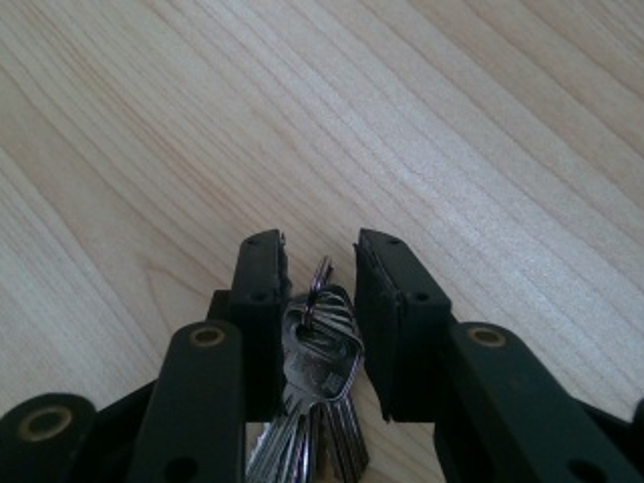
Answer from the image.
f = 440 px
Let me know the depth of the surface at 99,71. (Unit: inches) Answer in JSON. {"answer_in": 5.3}
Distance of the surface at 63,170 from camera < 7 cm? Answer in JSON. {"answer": false}
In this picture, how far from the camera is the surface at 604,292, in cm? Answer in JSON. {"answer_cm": 12.3}
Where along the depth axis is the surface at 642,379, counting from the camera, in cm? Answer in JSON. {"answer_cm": 12.2}
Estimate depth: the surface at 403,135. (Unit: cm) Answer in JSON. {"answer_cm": 12.8}
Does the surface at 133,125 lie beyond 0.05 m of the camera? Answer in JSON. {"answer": true}
